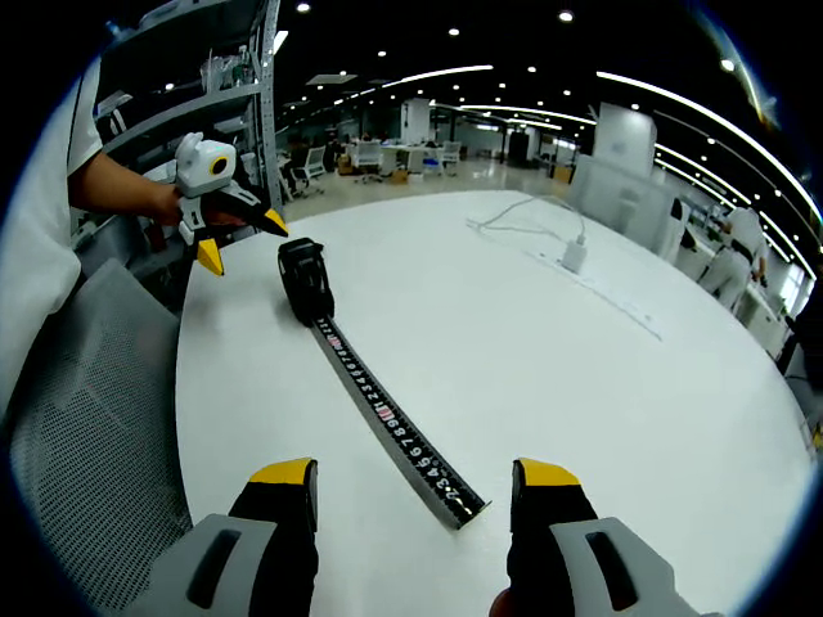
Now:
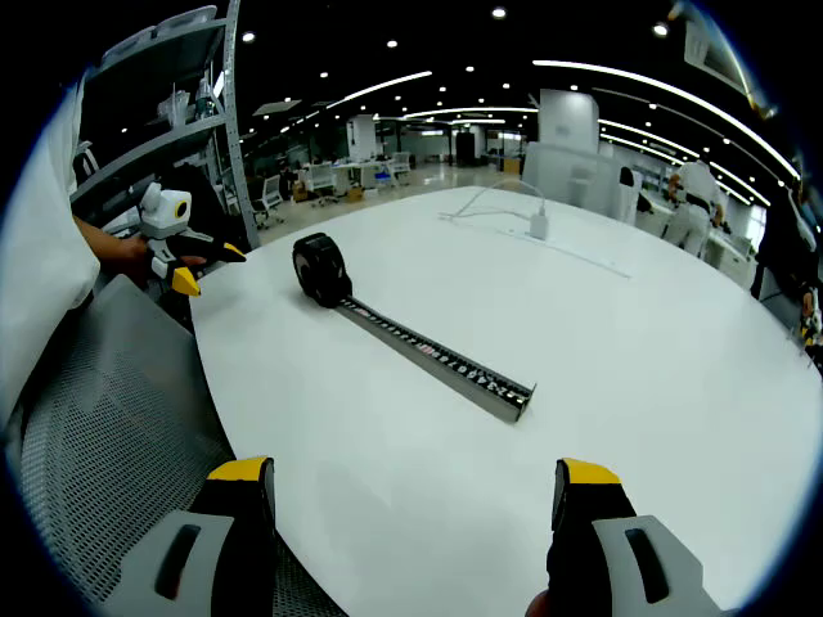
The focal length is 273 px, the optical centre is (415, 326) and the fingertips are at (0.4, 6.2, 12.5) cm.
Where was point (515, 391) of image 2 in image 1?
[466, 499]
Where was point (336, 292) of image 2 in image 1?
[313, 311]
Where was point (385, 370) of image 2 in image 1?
[338, 417]
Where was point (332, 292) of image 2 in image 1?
[310, 309]
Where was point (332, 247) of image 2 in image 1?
[312, 260]
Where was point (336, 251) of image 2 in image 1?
[315, 265]
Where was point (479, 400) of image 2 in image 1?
[423, 491]
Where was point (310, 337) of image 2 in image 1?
[279, 357]
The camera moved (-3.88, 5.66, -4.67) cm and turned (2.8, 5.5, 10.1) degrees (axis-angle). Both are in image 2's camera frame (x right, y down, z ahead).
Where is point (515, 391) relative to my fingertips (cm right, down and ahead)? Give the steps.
Match in image 1: (466, 499)
Lens distortion: too large to triangulate
Depth by eye ≈ 19.4 cm
Right of the camera ≈ 7.6 cm
Down from the camera ≈ 4.9 cm
From the fingertips = (right, down, depth) - fingertips = (7.6, 4.9, 19.4) - (0.4, 6.2, 12.5) = (7.2, -1.3, 6.9) cm
If I closed now, would that point be between the fingertips? no
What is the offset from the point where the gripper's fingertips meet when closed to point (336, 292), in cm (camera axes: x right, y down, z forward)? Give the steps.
Match in image 1: (313, 311)
Lens distortion: small
Corrected for the turn = (313, 311) rotated by (-2.8, -5.5, -10.1) degrees = (282, 345)
Parallax in x = 282 - 336 = -54 px
Pixels from centre = 282 - 415 = -133 px
Depth = (focal length × move right - pixels from centre × move ahead) / parallax = (273 × (-3.88) - (-133) × (-4.67)) / (-54) = (-1059.24 - 621.11) / (-54) = -1680.35 / (-54) = 31.1 cm
Right of the camera ≈ -9.3 cm
Down from the camera ≈ -4.1 cm
From the fingertips = (right, down, depth) - fingertips = (-9.3, -4.1, 31.1) - (0.4, 6.2, 12.5) = (-9.7, -10.3, 18.6) cm
If I closed now, would that point be between the fingertips? no
